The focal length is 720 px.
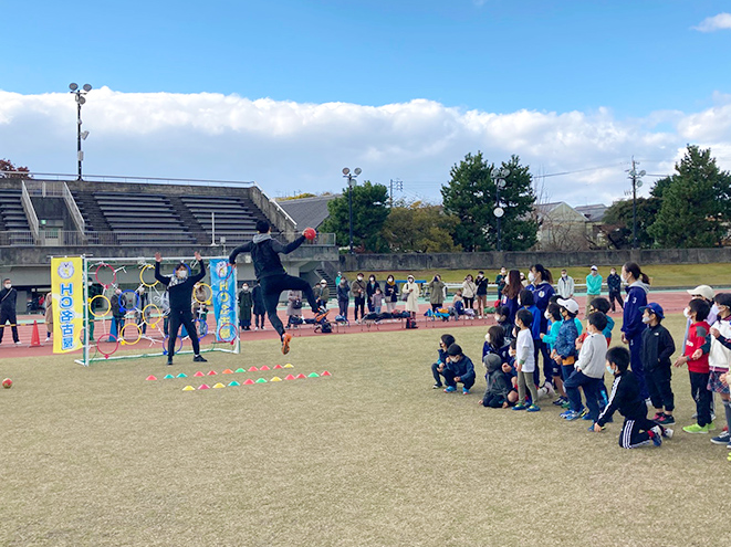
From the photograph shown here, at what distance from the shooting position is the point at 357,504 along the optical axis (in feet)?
19.3

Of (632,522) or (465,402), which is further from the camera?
(465,402)

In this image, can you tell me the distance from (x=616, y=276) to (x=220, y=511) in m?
22.9

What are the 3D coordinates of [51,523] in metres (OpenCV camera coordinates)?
(-2.45, 1.95, 5.55)

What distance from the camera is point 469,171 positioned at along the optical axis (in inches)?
1923

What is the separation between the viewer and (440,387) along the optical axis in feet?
38.2

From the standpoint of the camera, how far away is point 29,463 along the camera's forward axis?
7.30 metres

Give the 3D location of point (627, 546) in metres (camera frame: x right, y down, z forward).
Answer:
(1.78, 1.86, 4.99)

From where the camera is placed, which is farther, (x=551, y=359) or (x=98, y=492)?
(x=551, y=359)

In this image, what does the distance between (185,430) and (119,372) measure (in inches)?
228

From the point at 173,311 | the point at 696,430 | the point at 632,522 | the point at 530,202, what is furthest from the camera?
the point at 530,202

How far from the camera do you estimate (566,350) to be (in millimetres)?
9420

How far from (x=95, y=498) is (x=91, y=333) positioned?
545 inches

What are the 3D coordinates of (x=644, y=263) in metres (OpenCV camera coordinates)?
(19.31, -0.69, 50.95)

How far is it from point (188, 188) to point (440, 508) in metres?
40.5

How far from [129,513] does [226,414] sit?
3.92m

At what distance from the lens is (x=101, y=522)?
556 centimetres

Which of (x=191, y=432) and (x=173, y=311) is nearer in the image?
(x=191, y=432)

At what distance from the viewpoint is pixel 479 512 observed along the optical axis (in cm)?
569

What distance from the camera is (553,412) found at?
31.7 ft

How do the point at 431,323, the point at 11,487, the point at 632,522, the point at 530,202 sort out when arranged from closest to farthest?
the point at 632,522 → the point at 11,487 → the point at 431,323 → the point at 530,202

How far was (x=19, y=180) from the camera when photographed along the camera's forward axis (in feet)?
130

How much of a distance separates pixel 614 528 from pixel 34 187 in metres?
40.4
